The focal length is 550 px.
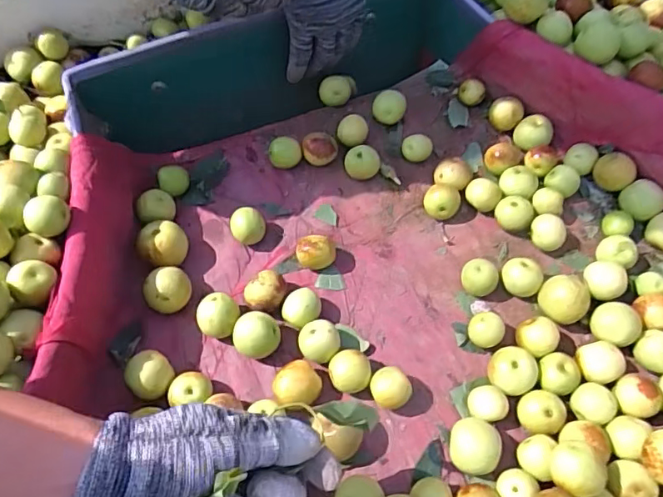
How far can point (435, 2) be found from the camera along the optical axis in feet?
1.953

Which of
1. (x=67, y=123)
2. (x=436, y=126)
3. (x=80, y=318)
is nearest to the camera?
(x=80, y=318)

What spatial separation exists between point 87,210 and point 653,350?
449mm

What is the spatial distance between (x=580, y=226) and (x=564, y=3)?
203 mm

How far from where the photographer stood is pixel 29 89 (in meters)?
0.560

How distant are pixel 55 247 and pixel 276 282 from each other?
0.171 meters

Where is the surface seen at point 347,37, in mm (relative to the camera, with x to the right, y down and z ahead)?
(17, -217, 562)

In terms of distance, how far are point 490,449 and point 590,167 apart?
0.902ft

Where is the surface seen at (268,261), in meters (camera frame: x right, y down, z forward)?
(-0.057, 0.012, 0.493)

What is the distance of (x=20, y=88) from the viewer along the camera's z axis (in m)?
0.550

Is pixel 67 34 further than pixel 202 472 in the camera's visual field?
Yes

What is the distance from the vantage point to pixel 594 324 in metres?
0.432

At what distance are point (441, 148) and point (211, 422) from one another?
0.370 m

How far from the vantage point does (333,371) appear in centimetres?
41.7

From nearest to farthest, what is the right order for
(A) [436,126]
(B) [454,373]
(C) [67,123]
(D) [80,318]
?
(D) [80,318], (B) [454,373], (C) [67,123], (A) [436,126]

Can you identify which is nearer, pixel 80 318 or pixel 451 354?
pixel 80 318

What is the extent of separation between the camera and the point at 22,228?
41.0 cm

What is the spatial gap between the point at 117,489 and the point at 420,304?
0.944 feet

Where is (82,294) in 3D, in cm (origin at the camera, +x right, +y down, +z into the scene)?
(-18.3, 3.4, 40.2)

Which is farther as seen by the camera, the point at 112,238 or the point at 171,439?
the point at 112,238

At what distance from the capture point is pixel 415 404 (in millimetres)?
425

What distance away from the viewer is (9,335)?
369mm

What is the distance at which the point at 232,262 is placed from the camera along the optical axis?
1.616ft
